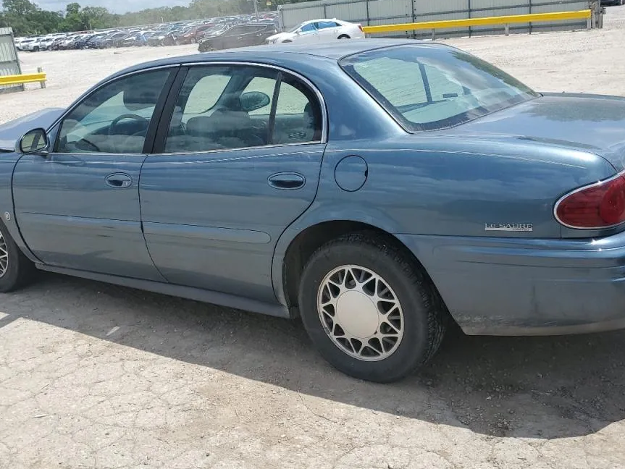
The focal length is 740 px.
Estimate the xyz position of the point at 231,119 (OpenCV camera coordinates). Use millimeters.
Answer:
(-439, -622, 4006)

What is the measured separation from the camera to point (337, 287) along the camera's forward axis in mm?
3611

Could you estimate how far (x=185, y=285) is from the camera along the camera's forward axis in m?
4.32

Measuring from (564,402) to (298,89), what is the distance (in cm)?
195

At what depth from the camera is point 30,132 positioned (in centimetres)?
492

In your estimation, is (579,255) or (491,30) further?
(491,30)

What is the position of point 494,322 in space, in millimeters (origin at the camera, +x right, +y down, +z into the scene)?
(788, 381, 3231)

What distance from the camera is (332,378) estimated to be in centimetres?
378

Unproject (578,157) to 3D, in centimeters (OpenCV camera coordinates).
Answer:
(108, -31, 300)

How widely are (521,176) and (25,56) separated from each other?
5727 cm

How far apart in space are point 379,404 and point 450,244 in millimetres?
860

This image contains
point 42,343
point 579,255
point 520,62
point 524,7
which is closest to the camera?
point 579,255

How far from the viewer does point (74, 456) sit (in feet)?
10.9

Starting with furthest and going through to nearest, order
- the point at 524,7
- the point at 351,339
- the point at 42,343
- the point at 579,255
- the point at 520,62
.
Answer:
the point at 524,7
the point at 520,62
the point at 42,343
the point at 351,339
the point at 579,255

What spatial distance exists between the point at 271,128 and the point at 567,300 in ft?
5.53

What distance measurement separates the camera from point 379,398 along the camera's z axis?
3541 mm

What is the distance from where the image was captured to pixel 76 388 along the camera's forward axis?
3.94m

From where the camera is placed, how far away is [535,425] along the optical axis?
10.5 feet

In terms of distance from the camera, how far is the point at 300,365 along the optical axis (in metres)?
3.96

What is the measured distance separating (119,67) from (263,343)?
29.4 metres

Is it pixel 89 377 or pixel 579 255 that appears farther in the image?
pixel 89 377

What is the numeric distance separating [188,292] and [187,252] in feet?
0.94

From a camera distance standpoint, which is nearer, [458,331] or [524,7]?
[458,331]
